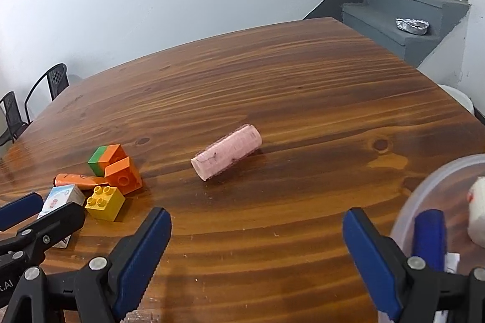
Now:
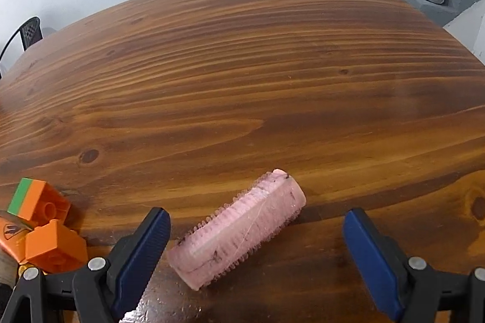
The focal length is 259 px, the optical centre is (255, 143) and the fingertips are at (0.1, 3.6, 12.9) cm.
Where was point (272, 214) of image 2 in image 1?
[243, 141]
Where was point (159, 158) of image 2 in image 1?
[187, 136]
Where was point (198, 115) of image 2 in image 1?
[210, 116]
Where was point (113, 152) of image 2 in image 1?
[158, 137]
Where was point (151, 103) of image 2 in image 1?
[181, 113]
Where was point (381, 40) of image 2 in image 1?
[332, 67]
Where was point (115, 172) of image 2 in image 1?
[160, 145]
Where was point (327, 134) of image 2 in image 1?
[281, 117]
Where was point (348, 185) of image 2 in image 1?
[290, 137]
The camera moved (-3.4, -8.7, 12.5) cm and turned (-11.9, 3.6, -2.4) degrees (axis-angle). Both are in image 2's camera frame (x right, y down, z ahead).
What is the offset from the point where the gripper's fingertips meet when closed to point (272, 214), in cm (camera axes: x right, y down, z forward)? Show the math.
Same point in image 1: (243, 141)
Lens distortion: small
Corrected for the turn = (243, 141) rotated by (11.9, -3.6, 2.4) degrees = (227, 85)
Shift in y = 85 - 214 = -129 px
Pixels from centre = 85 - 143 = -58 px
Depth = (focal length × move down - pixels from centre × move ahead) / shift = (259 × (-8.7) - (-58) × 12.5) / (-129) = (-2253.3 - (-725)) / (-129) = -1528.3 / (-129) = 11.8 cm
Right of the camera = (x - centre x) × depth / focal length = (272 - 255) × 11.8 / 259 = 0.8 cm
Down from the camera = (y - centre y) × depth / focal length = (214 - 143) × 11.8 / 259 = 3.2 cm
Offset = (right, down, depth) - fingertips = (0.8, 3.2, 11.8) - (0.1, 3.6, 12.9) = (0.7, -0.4, -1.1) cm
Would closing now pinch that exact spot? yes
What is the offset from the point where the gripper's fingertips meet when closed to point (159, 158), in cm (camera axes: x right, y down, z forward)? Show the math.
Same point in image 1: (187, 136)
Lens distortion: small
Corrected for the turn = (187, 136) rotated by (11.9, -3.6, 2.4) degrees = (168, 77)
Shift in y = 77 - 158 = -81 px
Pixels from centre = 77 - 143 = -66 px
Depth = (focal length × move down - pixels from centre × move ahead) / shift = (259 × (-8.7) - (-66) × 12.5) / (-81) = (-2253.3 - (-825)) / (-81) = -1428.3 / (-81) = 17.6 cm
Right of the camera ≈ -6.8 cm
Down from the camera ≈ 1.0 cm
Offset = (right, down, depth) - fingertips = (-6.8, 1.0, 17.6) - (0.1, 3.6, 12.9) = (-6.9, -2.6, 4.7) cm
Would closing now pinch that exact spot? no
